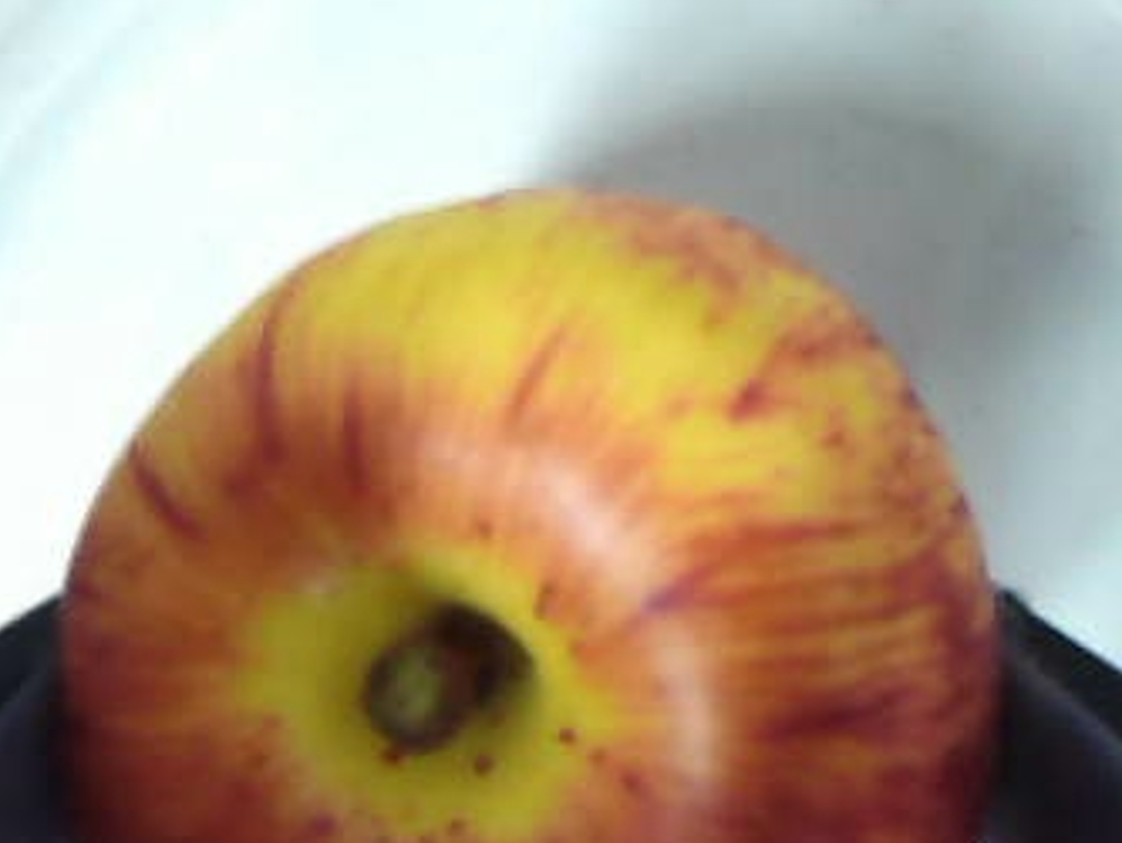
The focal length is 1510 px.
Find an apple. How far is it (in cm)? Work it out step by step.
Location: (527, 608)
Edge pixels: (65, 679), (994, 637)
Apparent span = √((994 − 65)² + (679 − 637)²) = 930 px
Real span ≈ 6.2 cm
Depth = focal length × real span ÷ apparent span = 1510 × 6.2 ÷ 930 = 10.1 cm
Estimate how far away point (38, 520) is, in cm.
17.9
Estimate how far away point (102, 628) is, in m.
0.101
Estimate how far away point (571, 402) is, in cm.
9.2
